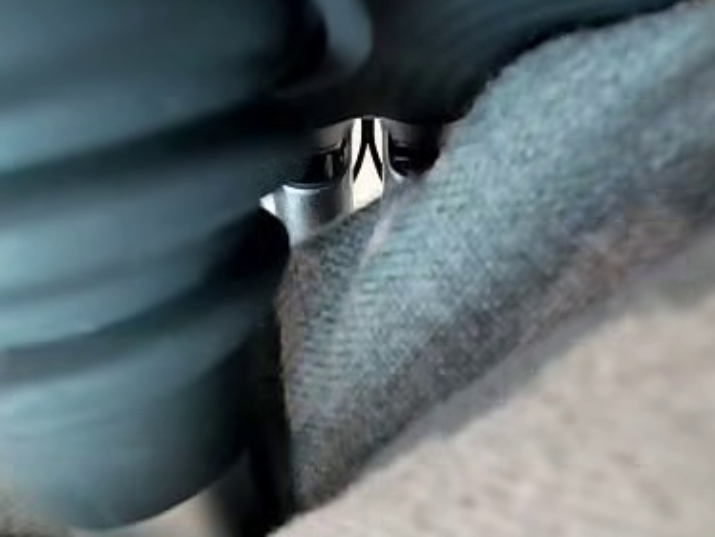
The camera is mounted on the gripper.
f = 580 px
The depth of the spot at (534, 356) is 53 millimeters.
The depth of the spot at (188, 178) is 49 millimeters.
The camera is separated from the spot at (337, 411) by 67 millimeters.
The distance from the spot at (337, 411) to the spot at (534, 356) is 25 millimeters.
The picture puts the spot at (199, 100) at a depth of 44 millimeters.
